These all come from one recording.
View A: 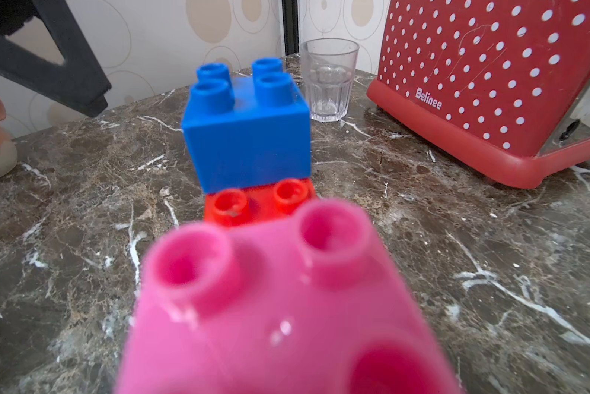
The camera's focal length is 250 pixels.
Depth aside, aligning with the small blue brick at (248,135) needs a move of 1.3cm to the left and 7.6cm up.
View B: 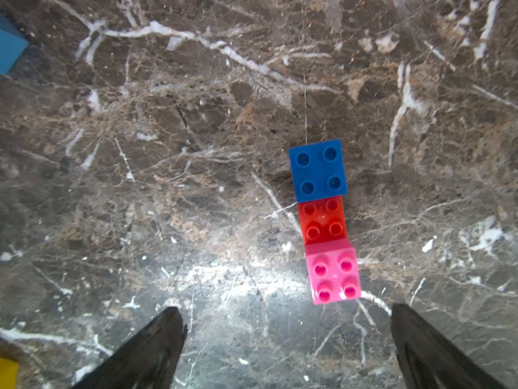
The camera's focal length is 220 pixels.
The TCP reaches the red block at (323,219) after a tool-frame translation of 2.5cm to the right, 0.3cm up and 6.9cm forward.
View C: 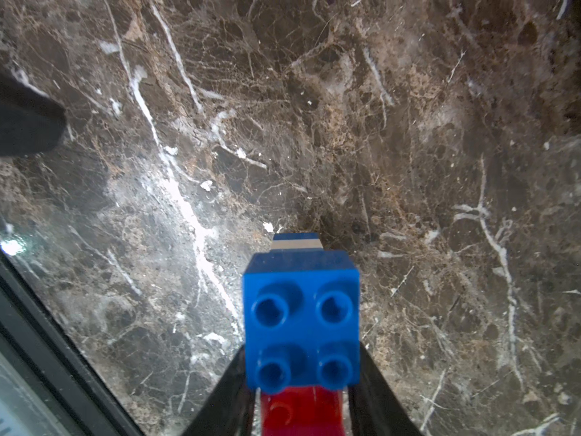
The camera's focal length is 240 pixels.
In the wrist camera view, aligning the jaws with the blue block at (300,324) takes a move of 0.0cm to the left and 3.5cm up.
